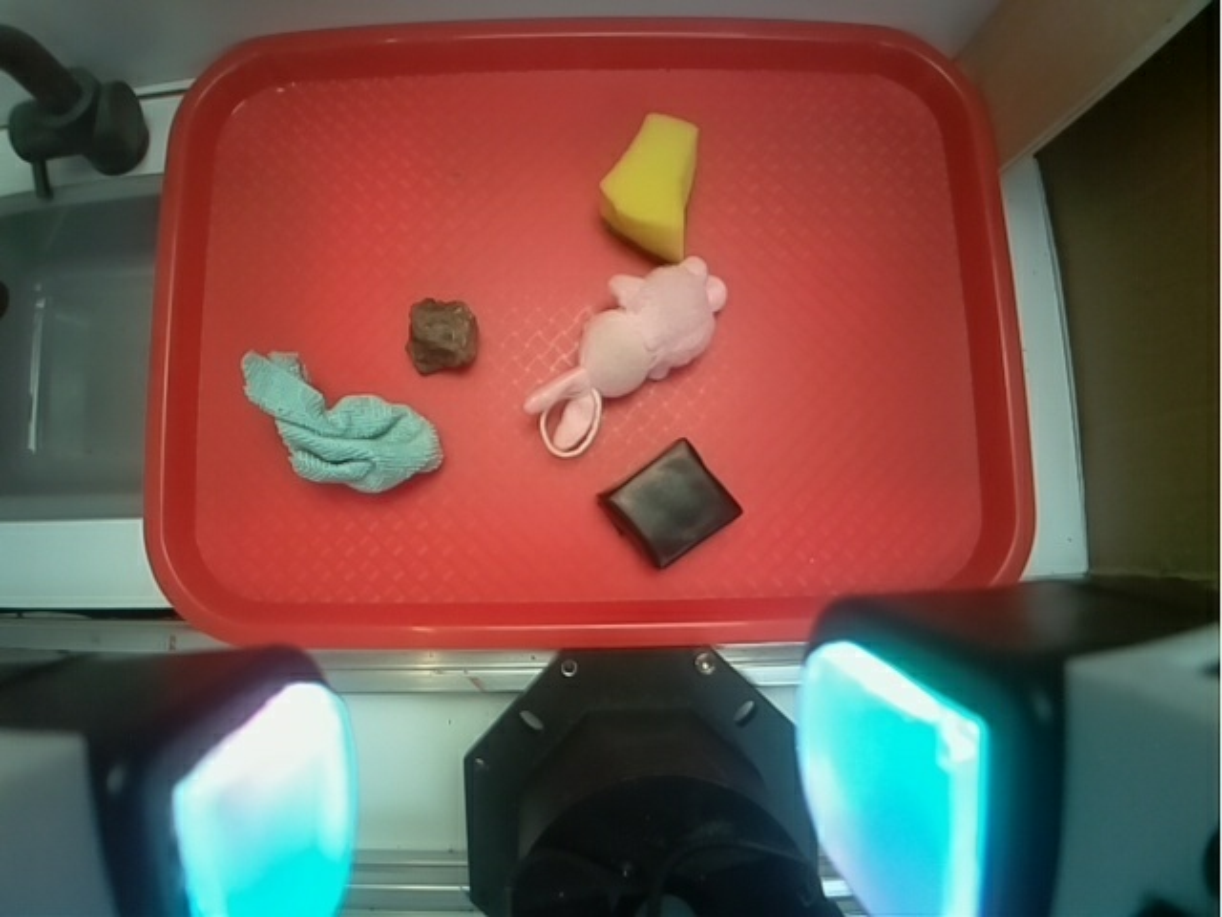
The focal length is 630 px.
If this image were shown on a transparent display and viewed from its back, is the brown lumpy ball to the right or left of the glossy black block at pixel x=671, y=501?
Right
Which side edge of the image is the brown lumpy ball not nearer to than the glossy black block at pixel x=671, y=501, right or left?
Right
